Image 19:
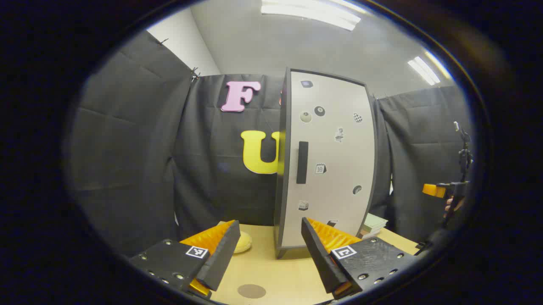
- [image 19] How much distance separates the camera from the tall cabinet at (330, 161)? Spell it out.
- Sixteen inches
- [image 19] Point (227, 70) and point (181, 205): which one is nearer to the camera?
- Point (181, 205)
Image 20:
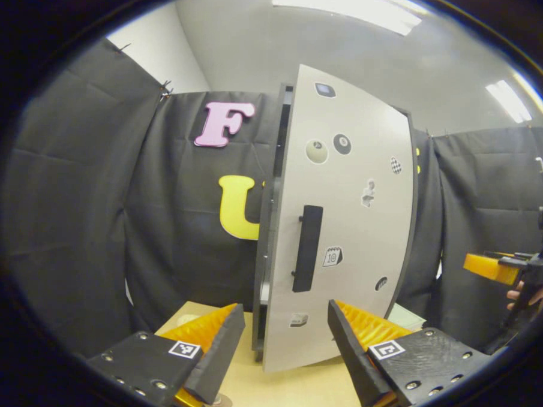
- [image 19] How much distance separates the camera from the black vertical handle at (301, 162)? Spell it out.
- Fifteen inches
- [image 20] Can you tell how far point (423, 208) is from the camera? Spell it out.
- Thirty-two inches
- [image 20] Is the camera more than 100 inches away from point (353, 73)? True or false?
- False
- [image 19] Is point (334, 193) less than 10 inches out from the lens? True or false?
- False
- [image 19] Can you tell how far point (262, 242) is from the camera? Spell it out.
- Twenty-five inches
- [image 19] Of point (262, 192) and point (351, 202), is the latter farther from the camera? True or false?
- False
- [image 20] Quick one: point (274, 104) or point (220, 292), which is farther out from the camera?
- Point (274, 104)
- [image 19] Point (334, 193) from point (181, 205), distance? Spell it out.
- Thirty-nine inches
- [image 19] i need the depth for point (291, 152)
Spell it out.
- Sixteen inches
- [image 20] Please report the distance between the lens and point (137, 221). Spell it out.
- Thirty-two inches
